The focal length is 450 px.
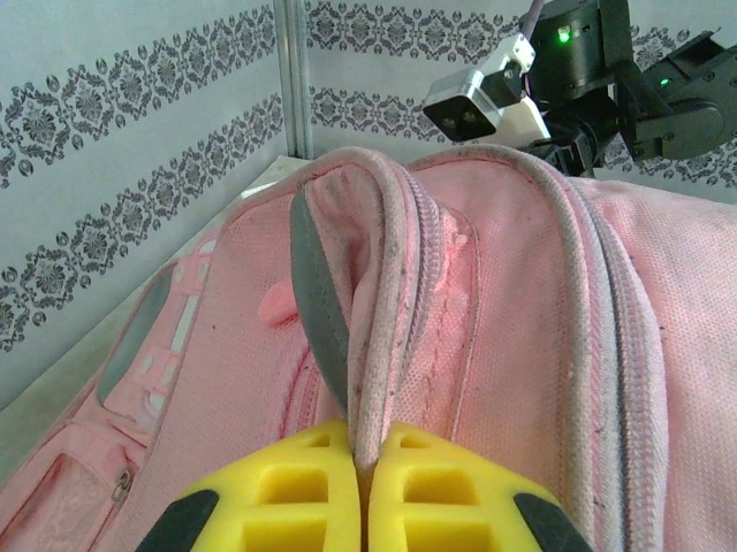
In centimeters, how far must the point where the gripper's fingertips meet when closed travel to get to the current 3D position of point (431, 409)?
1.6

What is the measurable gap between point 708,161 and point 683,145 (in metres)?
0.447

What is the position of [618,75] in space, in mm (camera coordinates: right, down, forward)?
(189, -150, 328)

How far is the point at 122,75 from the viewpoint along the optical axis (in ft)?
1.569

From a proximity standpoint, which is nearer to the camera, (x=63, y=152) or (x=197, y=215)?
(x=63, y=152)

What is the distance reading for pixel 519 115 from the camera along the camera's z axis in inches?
11.89

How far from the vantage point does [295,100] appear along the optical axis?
2.648ft

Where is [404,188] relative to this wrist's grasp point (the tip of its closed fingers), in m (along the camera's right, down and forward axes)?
(0.008, -0.054, 0.002)

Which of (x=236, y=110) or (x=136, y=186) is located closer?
(x=136, y=186)

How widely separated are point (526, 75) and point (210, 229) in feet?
1.591

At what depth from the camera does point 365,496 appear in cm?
7.2

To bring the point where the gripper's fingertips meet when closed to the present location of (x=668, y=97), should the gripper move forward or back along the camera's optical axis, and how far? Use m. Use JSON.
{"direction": "forward", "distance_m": 0.221}

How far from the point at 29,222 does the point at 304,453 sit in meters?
0.458

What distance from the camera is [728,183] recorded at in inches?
26.41

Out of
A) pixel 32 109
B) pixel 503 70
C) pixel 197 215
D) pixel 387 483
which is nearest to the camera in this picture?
pixel 387 483

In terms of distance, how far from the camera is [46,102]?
16.05 inches

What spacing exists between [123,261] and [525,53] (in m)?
0.474

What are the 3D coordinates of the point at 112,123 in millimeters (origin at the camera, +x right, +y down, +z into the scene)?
(-266, -167, 480)

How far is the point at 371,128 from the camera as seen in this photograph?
2.671ft

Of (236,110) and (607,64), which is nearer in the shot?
(607,64)

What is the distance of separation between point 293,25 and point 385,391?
796mm

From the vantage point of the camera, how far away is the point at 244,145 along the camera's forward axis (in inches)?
28.51

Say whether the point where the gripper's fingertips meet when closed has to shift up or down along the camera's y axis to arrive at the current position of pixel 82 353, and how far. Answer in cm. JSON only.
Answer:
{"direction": "down", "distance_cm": 4.2}

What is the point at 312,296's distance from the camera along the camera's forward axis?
0.109 m

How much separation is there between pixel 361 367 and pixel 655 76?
37.4 centimetres

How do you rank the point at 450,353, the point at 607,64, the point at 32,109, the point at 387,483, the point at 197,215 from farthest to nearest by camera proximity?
1. the point at 197,215
2. the point at 32,109
3. the point at 607,64
4. the point at 450,353
5. the point at 387,483

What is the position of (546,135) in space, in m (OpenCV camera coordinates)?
(0.129, -0.101, 0.314)
